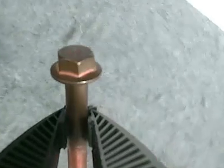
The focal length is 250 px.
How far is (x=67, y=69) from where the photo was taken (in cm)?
11.0

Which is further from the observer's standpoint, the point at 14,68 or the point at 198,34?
the point at 198,34

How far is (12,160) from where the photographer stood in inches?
3.56

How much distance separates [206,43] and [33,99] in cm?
29.8

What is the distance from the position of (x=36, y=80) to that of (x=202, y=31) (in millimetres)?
293

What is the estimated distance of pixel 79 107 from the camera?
0.399ft

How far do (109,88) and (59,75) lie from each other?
0.211m

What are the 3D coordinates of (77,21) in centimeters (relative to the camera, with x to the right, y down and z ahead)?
(-4.6, -8.5, 33.4)

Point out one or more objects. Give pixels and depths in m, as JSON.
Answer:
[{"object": "copper bolt", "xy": [75, 94], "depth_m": 0.117}]

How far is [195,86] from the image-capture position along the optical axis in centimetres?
38.4

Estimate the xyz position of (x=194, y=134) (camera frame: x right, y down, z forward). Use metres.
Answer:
(0.109, 0.067, 0.352)

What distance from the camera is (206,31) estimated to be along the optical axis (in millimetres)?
437

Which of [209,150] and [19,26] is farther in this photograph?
[209,150]

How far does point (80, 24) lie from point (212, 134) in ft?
0.773

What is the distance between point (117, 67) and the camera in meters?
0.336

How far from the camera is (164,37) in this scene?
39.3cm

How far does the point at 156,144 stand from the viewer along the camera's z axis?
32.0 centimetres

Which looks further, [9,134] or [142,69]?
[142,69]
